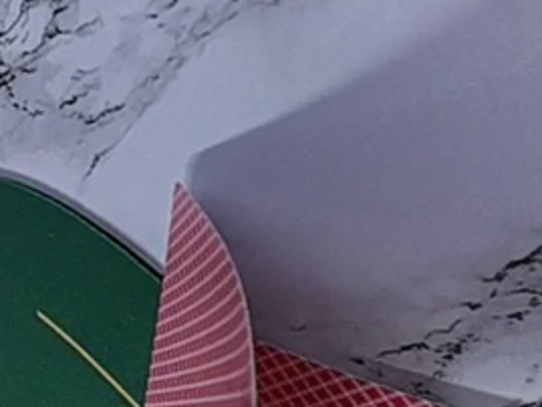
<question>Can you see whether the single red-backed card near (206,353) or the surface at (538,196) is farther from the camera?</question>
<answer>The single red-backed card near (206,353)</answer>
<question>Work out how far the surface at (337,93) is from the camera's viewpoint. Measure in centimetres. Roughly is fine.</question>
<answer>Roughly 13 centimetres</answer>
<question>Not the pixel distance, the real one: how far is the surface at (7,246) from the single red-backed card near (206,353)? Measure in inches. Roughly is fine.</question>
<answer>Roughly 4 inches</answer>
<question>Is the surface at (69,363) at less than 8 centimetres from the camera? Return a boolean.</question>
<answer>False</answer>
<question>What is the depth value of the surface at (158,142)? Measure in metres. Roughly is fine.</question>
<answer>Roughly 0.16 metres</answer>
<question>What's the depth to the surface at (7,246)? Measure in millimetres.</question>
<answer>Roughly 211 millimetres</answer>
